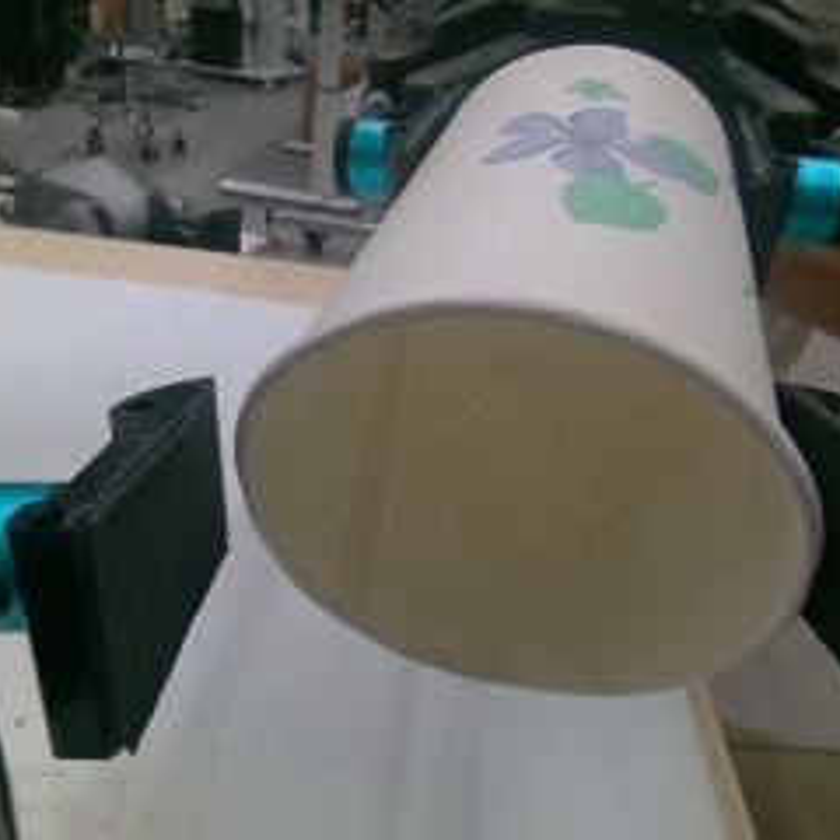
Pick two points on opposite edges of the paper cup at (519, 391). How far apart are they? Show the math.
Actual span ≈ 6.5 cm
Endpoints: (240, 462), (762, 330)
Span in pixels = √((762 − 240)² + (462 − 330)²) = 538 px
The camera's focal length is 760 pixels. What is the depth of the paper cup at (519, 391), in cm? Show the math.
Depth = focal length × actual span ÷ span in pixels = 760 × 6.5 ÷ 538 = 9.2 cm
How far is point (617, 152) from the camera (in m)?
0.103
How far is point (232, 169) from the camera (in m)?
2.996
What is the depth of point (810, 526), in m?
0.073
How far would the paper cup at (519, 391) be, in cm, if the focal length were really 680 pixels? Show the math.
Depth = focal length × actual span ÷ span in pixels = 680 × 6.5 ÷ 538 = 8.2 cm
